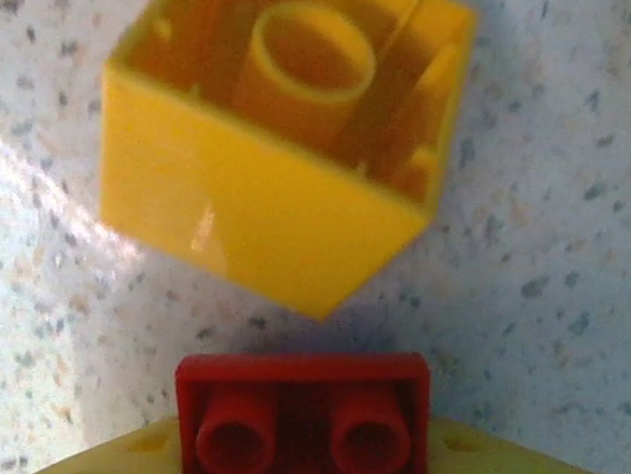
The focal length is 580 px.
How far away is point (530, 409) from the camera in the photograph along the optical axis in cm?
9.4

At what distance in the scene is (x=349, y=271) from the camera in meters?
0.06

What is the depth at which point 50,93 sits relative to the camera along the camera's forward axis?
0.254ft

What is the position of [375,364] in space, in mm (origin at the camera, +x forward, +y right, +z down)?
(70, 7, 15)

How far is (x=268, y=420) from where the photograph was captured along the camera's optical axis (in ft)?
0.23

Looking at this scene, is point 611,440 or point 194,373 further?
point 611,440

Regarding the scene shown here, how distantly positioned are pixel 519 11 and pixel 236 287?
0.06 m

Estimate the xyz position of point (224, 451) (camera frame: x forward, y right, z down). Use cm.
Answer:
(7.1, -1.1, 2.7)

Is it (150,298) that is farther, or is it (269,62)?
(150,298)

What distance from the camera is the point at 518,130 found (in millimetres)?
80

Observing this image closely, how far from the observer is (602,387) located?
9.3 cm

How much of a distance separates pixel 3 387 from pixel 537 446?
8.8 centimetres

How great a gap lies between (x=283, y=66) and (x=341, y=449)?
45mm

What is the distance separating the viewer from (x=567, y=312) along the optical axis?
8.9 centimetres

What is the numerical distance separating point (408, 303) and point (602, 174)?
33 millimetres

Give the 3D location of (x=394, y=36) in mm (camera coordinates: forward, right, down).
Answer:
(69, 9, -24)

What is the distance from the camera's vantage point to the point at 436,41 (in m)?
0.07

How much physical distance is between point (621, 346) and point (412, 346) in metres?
0.03

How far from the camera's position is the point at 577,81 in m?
0.08

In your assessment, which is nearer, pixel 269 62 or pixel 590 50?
pixel 269 62
